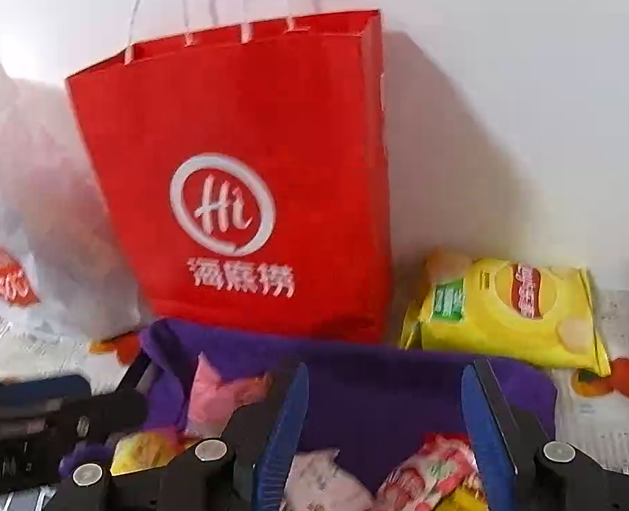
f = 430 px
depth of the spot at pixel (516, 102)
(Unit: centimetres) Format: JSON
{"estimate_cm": 30.4}

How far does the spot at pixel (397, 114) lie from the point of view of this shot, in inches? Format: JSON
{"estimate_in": 13.3}

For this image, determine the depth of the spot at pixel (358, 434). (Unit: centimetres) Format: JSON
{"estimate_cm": 30.2}

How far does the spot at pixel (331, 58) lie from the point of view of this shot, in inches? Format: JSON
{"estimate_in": 8.3}

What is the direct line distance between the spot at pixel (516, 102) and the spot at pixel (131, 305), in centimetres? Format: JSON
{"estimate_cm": 41.1}

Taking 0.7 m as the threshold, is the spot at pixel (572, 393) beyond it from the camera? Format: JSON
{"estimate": false}

